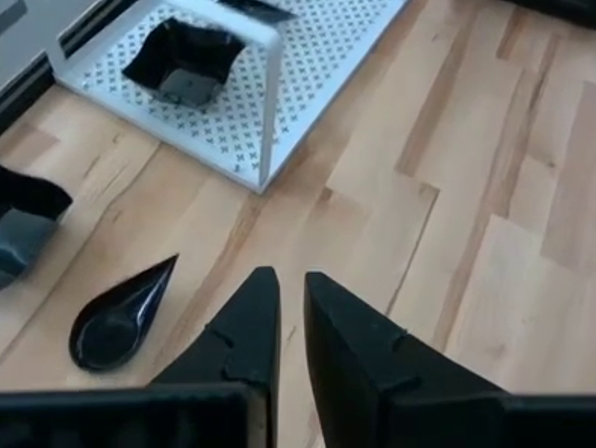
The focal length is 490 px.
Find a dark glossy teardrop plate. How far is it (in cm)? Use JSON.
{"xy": [115, 320], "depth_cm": 33.7}
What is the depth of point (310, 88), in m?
0.461
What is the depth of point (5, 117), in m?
0.430
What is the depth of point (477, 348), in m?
0.344
